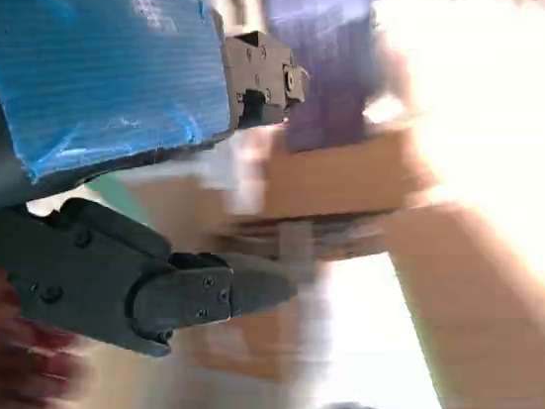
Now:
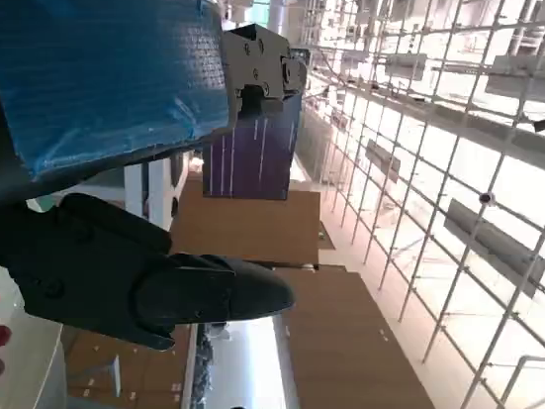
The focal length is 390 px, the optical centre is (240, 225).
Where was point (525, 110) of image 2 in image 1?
out of view
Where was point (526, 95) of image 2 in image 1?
out of view
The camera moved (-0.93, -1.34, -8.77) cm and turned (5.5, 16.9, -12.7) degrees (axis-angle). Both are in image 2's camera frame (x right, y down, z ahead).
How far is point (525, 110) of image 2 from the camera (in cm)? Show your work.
Match in image 1: out of view, so can't triangulate
Depth ≈ 261.3 cm
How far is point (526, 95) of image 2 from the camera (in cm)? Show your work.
Match in image 1: out of view, so can't triangulate
Depth ≈ 255.6 cm
